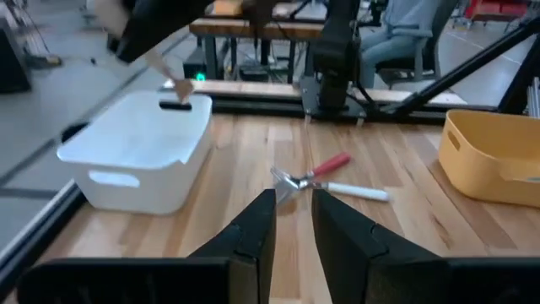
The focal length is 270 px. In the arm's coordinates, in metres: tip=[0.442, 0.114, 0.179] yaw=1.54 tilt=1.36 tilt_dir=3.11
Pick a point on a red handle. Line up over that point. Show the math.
Red handle: at (340, 160)
Spot straight below the gripper: below the image
Offset right in the image ≈ 0.103 m
Offset up in the image ≈ 0.288 m
Image right, in the arm's axes = (cos(yaw), sin(yaw)) = (cos(1.54), sin(1.54)) = (0.031, 1.000)
Image up, in the arm's axes = (-sin(yaw), cos(yaw)) = (-1.000, 0.031)
Move = offset right * image right + offset up * image up = 0.103 * (0.031, 1.000) + 0.288 * (-1.000, 0.031) = (-0.285, 0.112) m
New position = tip + move = (0.442, 0.114) + (-0.285, 0.112) = (0.157, 0.226) m
Distance to move = sqrt((-0.285)^2 + 0.112^2) = 0.306 m
Lined up before the move (within 0.02 m)? 0.306 >= 0.02, so no
